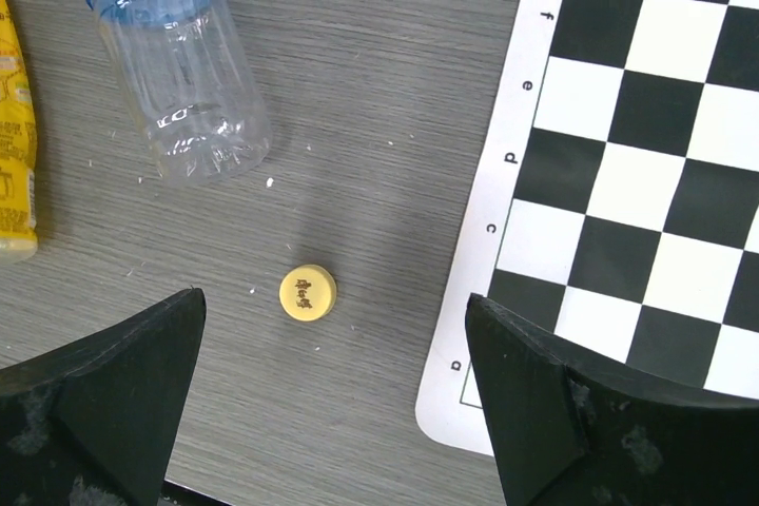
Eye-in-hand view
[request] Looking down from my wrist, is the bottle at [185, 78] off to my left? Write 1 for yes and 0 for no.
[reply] 1
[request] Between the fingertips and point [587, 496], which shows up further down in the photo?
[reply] point [587, 496]
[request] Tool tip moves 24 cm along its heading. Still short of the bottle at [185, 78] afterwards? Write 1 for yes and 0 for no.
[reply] 0
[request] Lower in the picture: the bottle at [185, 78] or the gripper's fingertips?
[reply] the gripper's fingertips
